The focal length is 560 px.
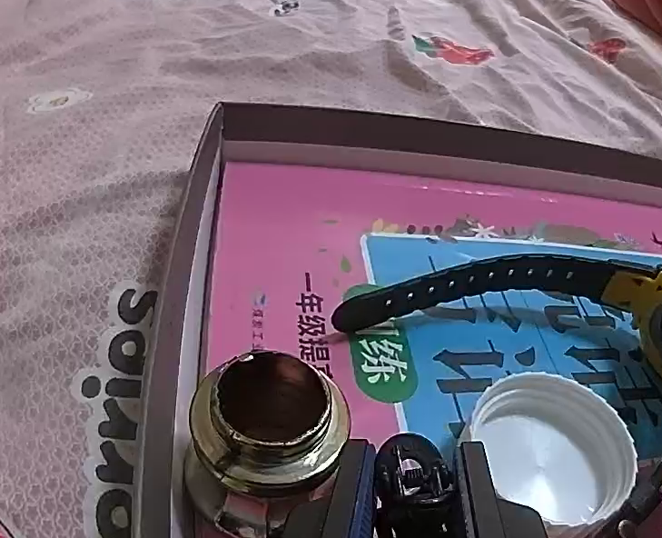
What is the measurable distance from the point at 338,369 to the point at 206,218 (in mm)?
79

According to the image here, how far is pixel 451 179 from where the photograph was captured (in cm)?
26.8

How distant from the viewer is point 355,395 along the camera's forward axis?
0.165m

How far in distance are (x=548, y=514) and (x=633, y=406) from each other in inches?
2.81

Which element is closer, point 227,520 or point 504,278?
point 227,520

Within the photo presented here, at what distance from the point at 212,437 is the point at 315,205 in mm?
136

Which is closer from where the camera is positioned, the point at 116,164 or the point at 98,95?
the point at 116,164

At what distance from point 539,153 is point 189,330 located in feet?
0.649

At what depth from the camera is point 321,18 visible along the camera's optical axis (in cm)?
43.2

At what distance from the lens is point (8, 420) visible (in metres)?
0.144

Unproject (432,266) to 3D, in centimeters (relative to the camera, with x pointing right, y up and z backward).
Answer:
(4.0, 0.1, -21.7)

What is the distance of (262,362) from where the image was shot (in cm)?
12.6

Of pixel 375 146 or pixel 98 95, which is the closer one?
pixel 375 146

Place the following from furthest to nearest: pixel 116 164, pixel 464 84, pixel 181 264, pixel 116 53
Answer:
pixel 464 84 → pixel 116 53 → pixel 116 164 → pixel 181 264

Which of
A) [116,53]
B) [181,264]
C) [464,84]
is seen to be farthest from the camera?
[464,84]

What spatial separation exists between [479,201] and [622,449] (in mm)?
148

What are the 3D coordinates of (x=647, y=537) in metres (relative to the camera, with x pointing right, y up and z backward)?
(0.091, -0.079, -0.132)

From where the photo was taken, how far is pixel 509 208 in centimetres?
25.8

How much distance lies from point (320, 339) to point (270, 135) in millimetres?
111

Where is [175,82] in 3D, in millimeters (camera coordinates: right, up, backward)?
(-95, 111, -315)

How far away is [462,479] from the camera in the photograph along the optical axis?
10.3 centimetres

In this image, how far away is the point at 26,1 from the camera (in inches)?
15.57

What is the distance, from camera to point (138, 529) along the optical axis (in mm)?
96
